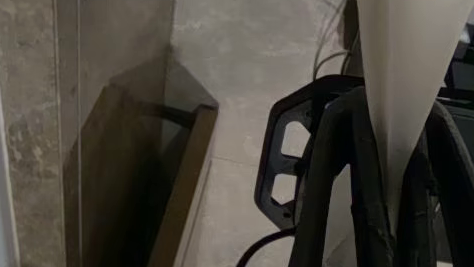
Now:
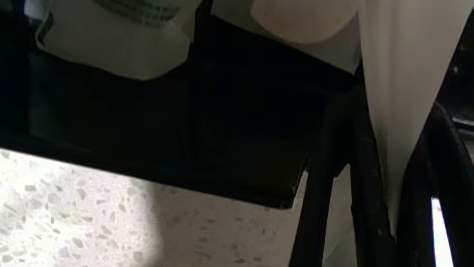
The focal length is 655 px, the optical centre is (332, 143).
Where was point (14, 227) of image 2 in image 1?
out of view
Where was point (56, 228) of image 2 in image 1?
out of view
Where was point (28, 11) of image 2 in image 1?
out of view
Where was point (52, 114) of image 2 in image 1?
out of view
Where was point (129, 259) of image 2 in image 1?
out of view
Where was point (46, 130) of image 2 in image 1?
out of view
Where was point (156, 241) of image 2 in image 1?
out of view
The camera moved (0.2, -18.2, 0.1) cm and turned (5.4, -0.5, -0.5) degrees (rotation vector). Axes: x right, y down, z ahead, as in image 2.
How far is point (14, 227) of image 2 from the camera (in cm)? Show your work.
Same point in image 1: out of view, so can't triangulate
Depth ≈ 22.7 cm
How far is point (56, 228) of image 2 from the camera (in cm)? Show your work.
Same point in image 1: out of view, so can't triangulate
Depth ≈ 22.6 cm
